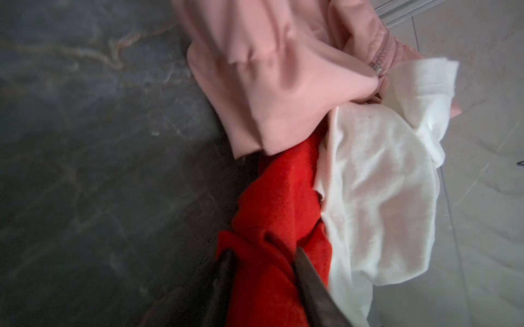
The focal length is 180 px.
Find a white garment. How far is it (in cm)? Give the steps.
Location: (381, 152)
Endpoints: (315, 180), (436, 197)
Size in pixels = √((436 - 315)² + (197 - 180)²) = 122 px
Real size ≈ 7.5 cm
Distance from the camera = focal length × real size / size in pixels = 180 × 7.5 / 122 = 11.1 cm
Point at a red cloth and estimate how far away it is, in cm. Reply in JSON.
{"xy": [277, 223], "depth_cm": 7.4}
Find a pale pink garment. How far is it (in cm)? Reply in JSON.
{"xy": [282, 59], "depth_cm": 5.6}
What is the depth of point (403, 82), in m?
0.12
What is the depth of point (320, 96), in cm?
7.5
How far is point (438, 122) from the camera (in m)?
0.13
